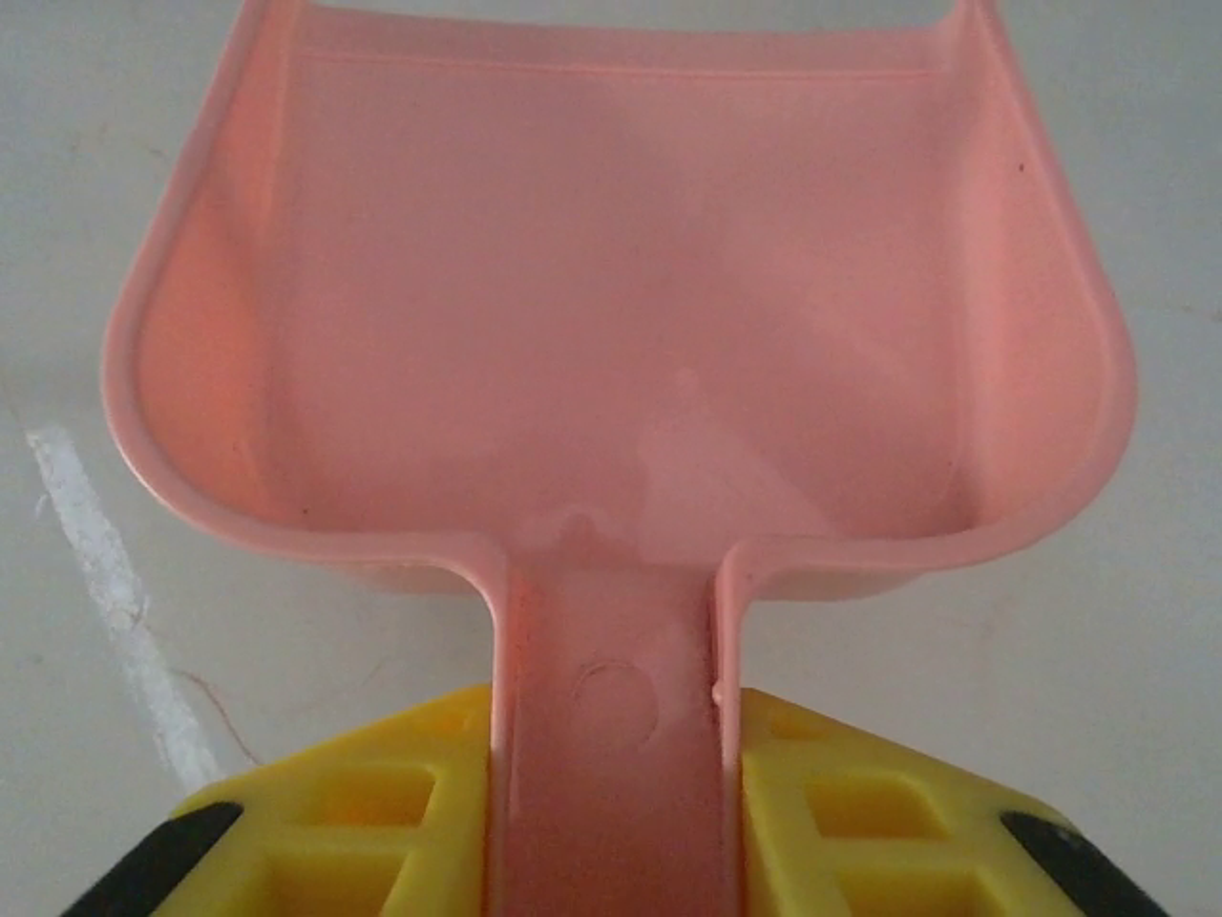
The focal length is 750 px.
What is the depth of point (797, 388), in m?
0.129
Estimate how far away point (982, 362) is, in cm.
12.8
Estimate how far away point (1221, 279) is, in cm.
21.5
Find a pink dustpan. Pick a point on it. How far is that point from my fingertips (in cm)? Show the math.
Where the fingertips would meet: pixel (618, 726), depth ≈ 9.4 cm
Pink dustpan: pixel (611, 287), depth ≈ 13.4 cm
Ahead = object depth − fingertip depth = 13.4 − 9.4 = 4.0 cm
Right of the fingertips ≈ -0.1 cm
Down from the fingertips ≈ -6.4 cm
Total distance = √(ahead² + right² + down²) = √(4.0² + (-0.1)² + (-6.4)²) = 7.5 cm
